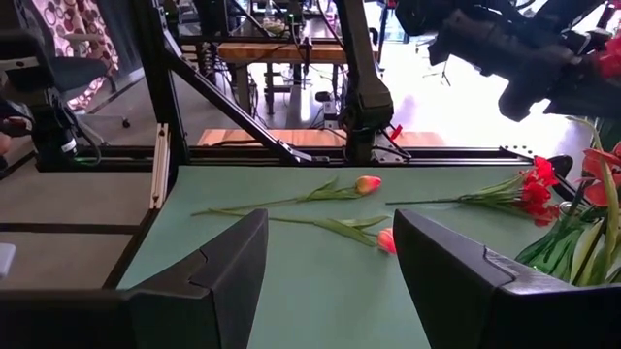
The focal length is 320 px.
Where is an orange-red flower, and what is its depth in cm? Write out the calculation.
Position in the image: (367, 183)
Opposite edges: (355, 185), (379, 185)
Apparent size = 379 - 355 = 24 px
Actual size ≈ 4.5 cm
Depth = focal length * actual size / apparent size = 320 * 4.5 / 24 = 60.0 cm
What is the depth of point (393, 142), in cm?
68.2
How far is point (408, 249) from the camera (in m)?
0.094
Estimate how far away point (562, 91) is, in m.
0.283
